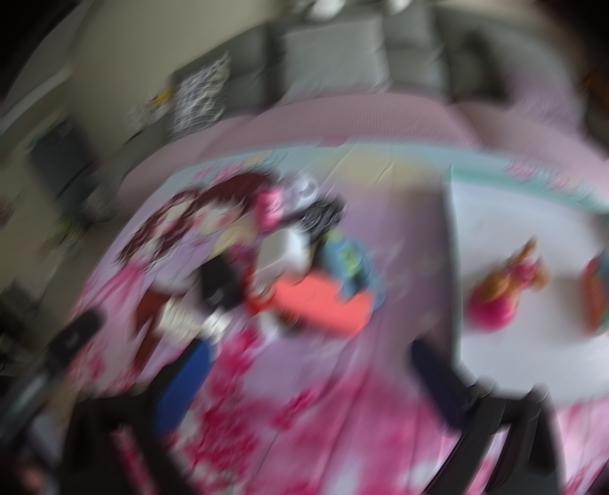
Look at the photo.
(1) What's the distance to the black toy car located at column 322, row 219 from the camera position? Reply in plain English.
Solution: Looks like 0.222 meters.
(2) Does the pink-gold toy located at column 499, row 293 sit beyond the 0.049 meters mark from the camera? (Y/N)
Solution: Y
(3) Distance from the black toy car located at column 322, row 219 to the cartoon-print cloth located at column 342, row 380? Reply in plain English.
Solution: Close to 0.146 meters.
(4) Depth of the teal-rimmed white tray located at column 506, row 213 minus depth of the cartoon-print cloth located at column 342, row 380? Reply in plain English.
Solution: 0.037 meters farther.
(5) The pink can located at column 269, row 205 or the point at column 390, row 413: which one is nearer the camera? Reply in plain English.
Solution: That's the point at column 390, row 413.
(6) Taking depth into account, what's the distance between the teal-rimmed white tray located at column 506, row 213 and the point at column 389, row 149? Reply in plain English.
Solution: About 0.204 meters apart.
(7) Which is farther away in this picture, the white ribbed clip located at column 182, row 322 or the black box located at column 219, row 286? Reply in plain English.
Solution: The black box, it's more distant.
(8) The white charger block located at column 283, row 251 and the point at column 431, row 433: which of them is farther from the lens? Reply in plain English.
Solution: The white charger block located at column 283, row 251.
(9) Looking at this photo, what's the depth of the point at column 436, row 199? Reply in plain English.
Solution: I'd say 0.226 meters.
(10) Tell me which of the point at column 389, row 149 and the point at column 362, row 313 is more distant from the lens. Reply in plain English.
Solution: Probably the point at column 389, row 149.
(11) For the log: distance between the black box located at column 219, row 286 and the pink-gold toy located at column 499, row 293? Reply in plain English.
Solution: 0.217 meters
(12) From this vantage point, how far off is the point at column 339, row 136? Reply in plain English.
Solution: Close to 0.406 meters.
